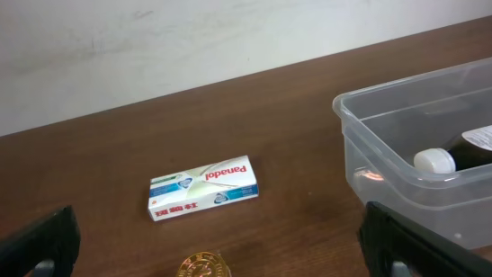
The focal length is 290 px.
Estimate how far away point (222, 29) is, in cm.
59.3
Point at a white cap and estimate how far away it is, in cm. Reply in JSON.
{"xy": [433, 160], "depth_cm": 28.1}
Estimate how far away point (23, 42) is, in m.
0.556
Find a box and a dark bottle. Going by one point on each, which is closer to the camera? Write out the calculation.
Box: pixel (214, 185), depth ≈ 32.6 cm
Dark bottle: pixel (478, 149), depth ≈ 27.8 cm
Depths: 27.8 < 32.6
Closer to the camera: dark bottle
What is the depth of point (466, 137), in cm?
29.4
